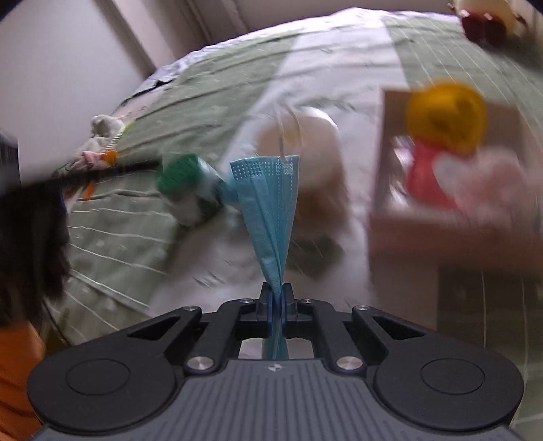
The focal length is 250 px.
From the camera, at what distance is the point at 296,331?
93mm

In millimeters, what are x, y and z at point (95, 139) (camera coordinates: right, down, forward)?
(-644, -321, 695)

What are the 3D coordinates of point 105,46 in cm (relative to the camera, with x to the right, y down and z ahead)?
(-109.8, -118.2, 102.3)

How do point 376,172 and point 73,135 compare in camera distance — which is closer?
point 376,172

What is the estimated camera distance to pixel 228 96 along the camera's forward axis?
1.772 ft

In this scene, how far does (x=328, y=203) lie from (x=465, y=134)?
174 millimetres

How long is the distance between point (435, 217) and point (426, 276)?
6.8 centimetres

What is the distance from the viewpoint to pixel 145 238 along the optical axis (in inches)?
13.61

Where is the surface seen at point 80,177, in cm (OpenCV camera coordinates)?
(-60.9, -16.4, 60.5)

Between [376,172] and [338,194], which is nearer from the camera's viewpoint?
[376,172]

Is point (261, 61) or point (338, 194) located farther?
point (261, 61)

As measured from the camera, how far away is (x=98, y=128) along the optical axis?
2.441ft

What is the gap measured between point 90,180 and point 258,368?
770mm

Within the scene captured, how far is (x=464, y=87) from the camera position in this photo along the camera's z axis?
0.18 m

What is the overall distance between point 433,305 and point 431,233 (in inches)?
2.56

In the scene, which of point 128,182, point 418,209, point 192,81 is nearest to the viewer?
point 418,209

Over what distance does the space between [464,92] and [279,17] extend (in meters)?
2.04

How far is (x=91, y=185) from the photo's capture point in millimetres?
565

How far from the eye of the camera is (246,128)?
42.1 centimetres

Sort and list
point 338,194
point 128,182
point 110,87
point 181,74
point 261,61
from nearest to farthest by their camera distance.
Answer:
point 338,194 < point 128,182 < point 261,61 < point 181,74 < point 110,87

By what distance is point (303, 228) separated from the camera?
26.8cm

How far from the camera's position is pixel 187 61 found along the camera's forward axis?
1076mm

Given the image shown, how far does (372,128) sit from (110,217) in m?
0.48
